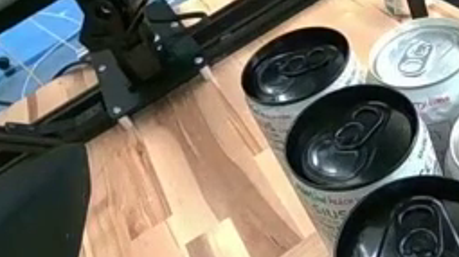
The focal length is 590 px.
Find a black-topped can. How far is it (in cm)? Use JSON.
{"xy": [357, 139], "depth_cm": 22.6}
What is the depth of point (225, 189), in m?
0.52
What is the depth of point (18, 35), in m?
3.00
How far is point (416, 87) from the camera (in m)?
0.28
